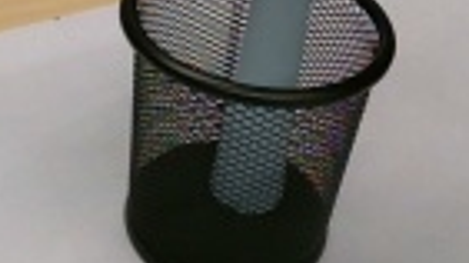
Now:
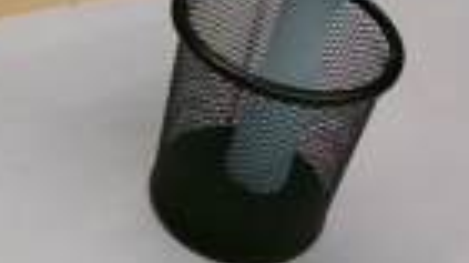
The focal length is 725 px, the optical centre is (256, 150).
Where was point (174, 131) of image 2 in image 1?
[146, 151]
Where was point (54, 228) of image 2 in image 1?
[19, 260]
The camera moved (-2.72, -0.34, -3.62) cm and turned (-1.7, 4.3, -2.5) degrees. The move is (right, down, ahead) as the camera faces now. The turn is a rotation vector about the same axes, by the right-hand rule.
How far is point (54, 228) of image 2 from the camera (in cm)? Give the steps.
Match in image 1: (19, 260)
Lens distortion: small
With the camera's turn undone = (19, 260) rotated by (1.7, -4.3, 2.5) degrees = (-46, 229)
Disparity in x = -46 - 54 = -100 px
Pixels from centre = -46 - 256 = -302 px
Depth = (focal length · move right - pixels from centre · move ahead) / disparity = (725 · (-2.72) - (-302) · (-3.62)) / (-100) = (-1972 - 1093.24) / (-100) = -3065.24 / (-100) = 30.7 cm
